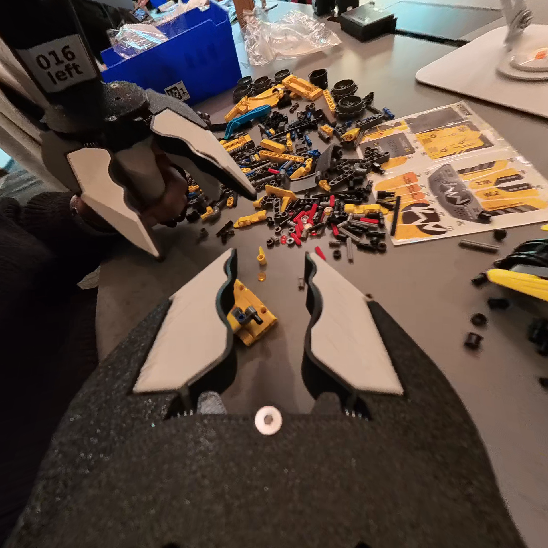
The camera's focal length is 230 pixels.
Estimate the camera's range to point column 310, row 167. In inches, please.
Roughly 10.7 inches.
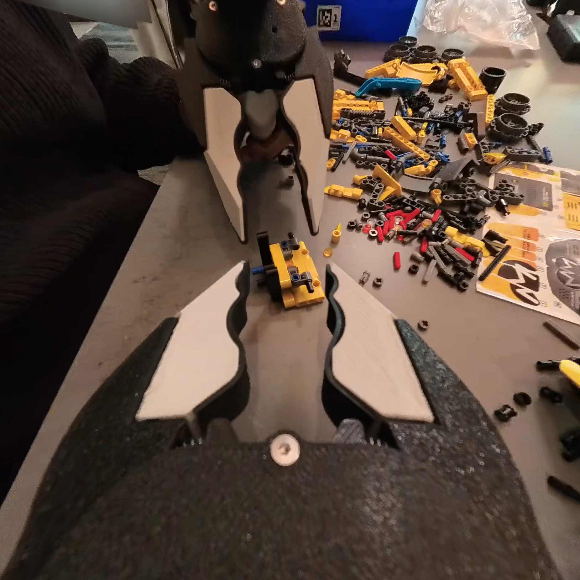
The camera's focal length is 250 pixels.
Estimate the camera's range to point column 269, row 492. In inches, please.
Roughly 1.8 inches.
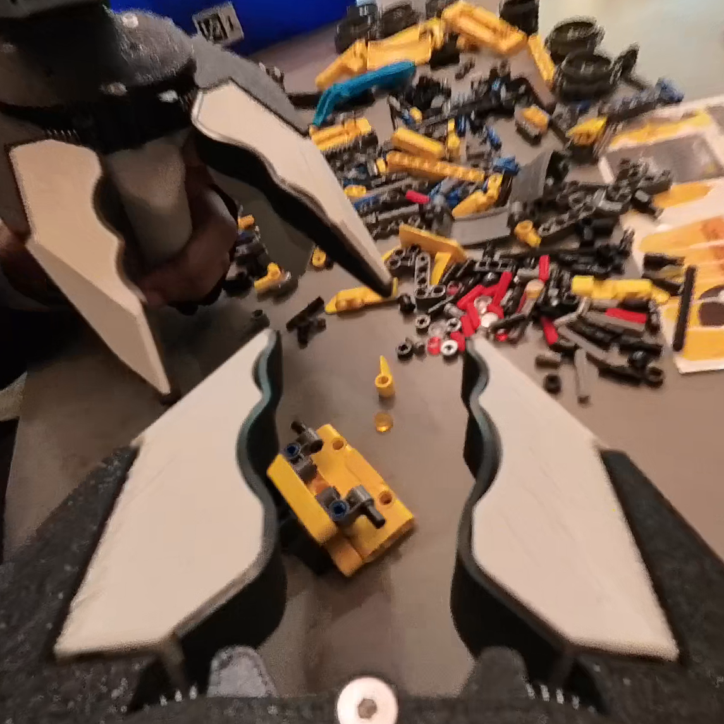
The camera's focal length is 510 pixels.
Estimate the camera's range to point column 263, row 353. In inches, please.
Roughly 4.9 inches.
